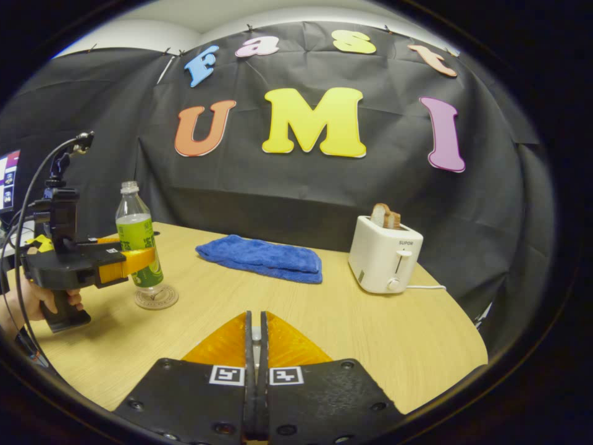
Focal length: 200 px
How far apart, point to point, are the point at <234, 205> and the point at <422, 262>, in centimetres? 74.9
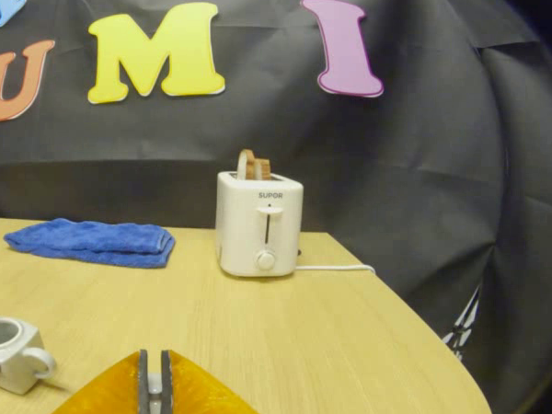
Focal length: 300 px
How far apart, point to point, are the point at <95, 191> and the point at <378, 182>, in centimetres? 70.2
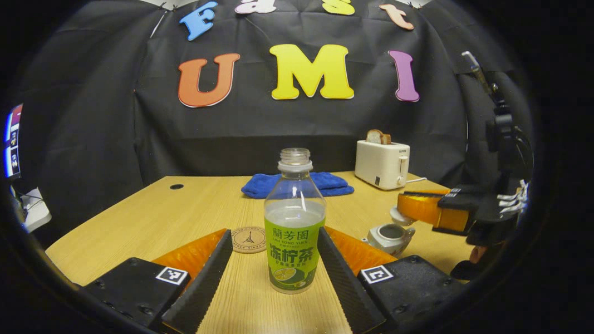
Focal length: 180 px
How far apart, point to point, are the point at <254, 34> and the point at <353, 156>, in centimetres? 75.7
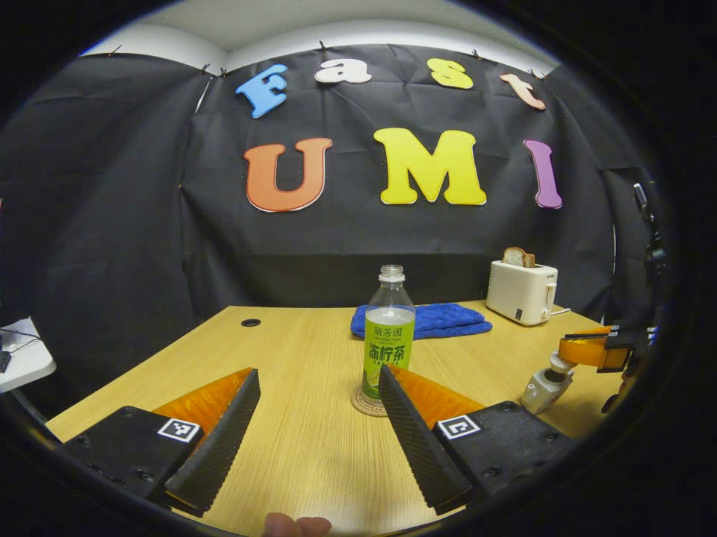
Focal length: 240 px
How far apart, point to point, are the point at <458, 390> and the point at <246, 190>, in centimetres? 80.0
